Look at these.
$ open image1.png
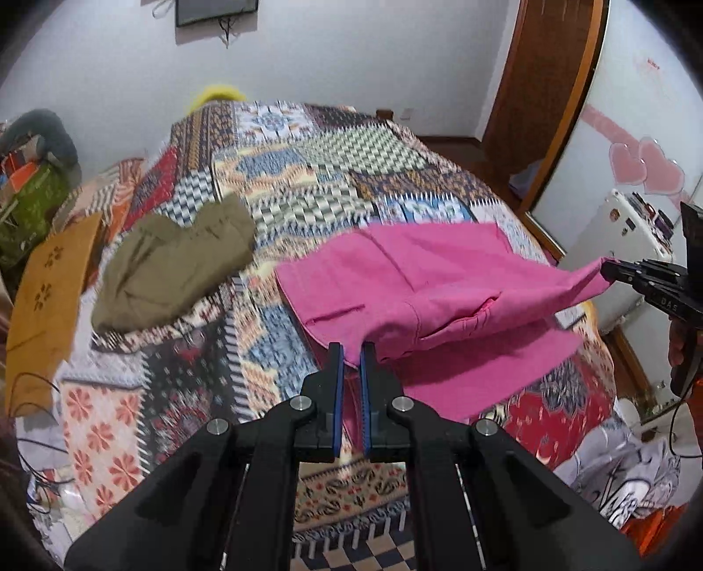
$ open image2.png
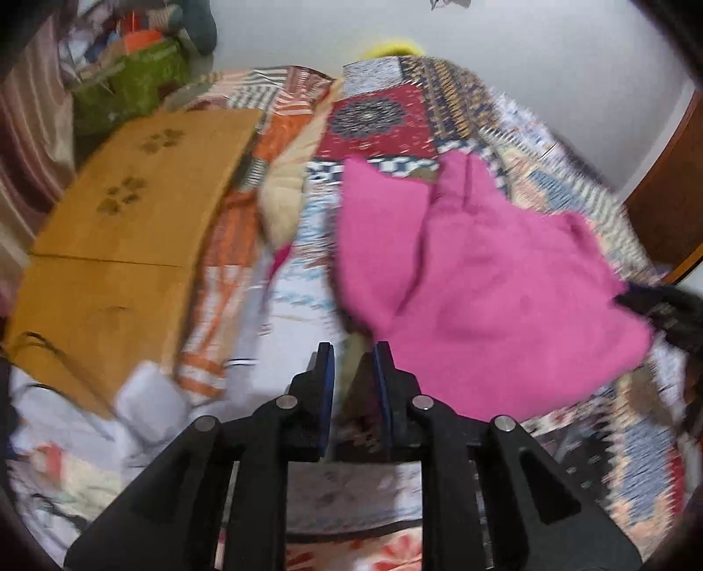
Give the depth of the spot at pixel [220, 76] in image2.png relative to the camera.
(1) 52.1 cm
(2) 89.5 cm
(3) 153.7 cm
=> (1) 52.1 cm
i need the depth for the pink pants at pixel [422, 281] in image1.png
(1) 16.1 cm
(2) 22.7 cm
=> (2) 22.7 cm
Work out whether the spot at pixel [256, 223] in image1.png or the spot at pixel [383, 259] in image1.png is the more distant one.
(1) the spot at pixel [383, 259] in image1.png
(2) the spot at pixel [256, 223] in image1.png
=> (2) the spot at pixel [256, 223] in image1.png
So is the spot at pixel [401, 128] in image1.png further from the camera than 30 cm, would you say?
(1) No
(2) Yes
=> (2) Yes
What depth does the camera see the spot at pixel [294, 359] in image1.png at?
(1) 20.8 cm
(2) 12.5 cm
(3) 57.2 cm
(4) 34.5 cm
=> (1) 20.8 cm
